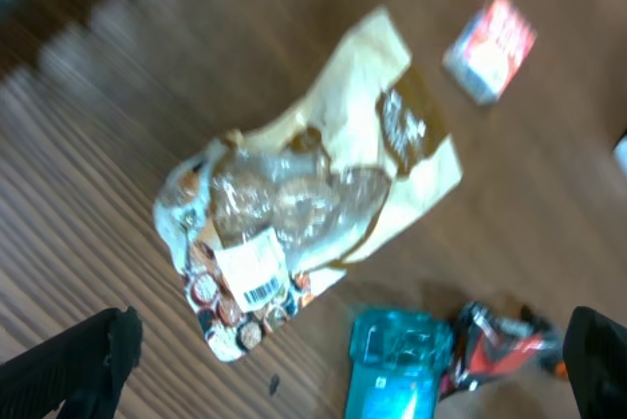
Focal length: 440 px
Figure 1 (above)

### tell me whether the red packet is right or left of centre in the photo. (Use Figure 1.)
right

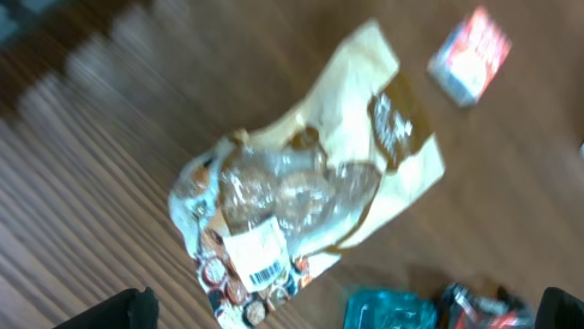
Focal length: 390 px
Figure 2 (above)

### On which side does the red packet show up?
right

